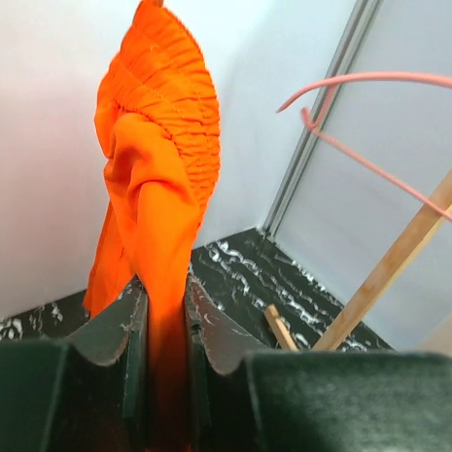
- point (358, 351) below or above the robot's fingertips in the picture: below
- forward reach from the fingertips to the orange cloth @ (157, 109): 5.4 centimetres
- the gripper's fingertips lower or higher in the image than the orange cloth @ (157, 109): lower
